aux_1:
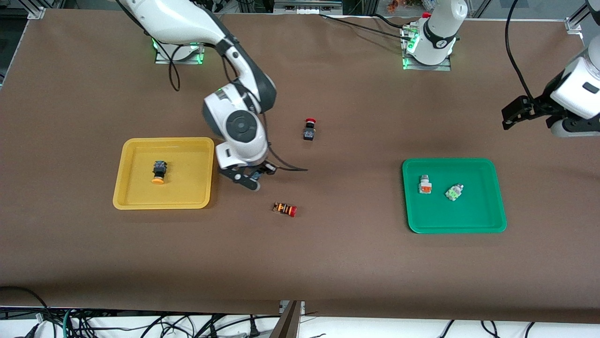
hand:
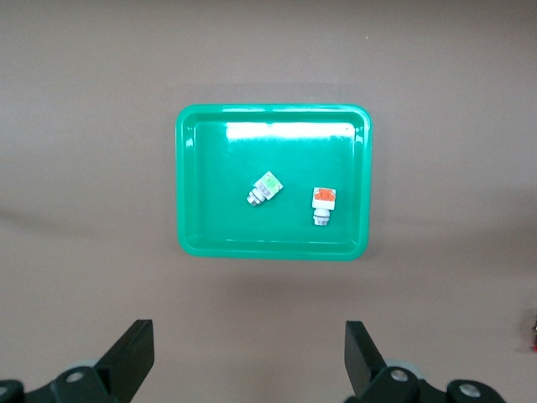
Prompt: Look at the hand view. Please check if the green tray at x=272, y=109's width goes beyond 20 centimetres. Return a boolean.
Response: True

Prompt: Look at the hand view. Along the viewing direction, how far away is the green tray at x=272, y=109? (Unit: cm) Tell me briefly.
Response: Approximately 54.3 centimetres.

